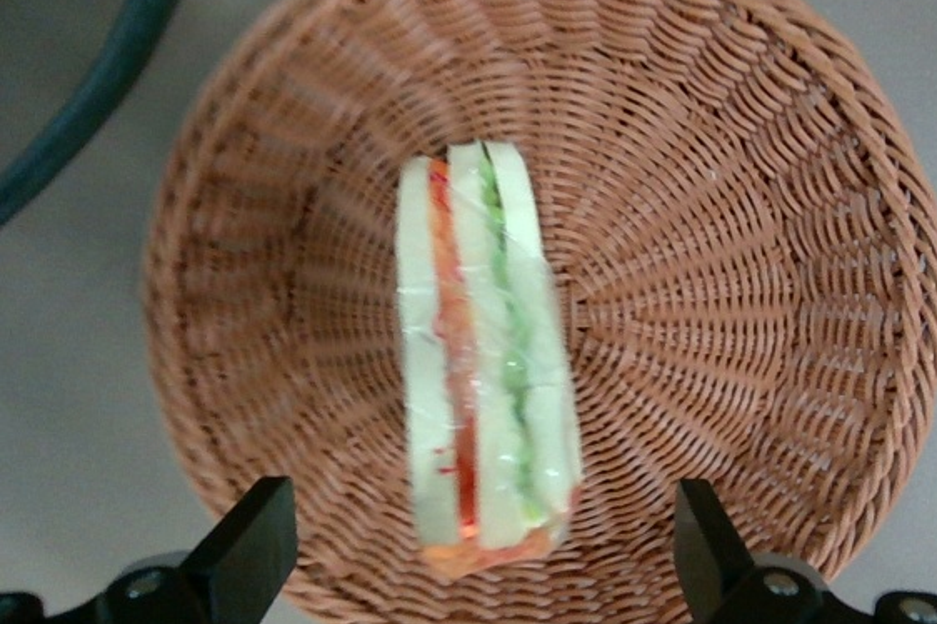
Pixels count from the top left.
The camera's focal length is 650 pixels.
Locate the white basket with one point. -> I can't spot any white basket.
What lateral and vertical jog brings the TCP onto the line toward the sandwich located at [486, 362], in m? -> Just 0.00 metres left and 0.02 metres up.
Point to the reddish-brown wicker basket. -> [751, 256]
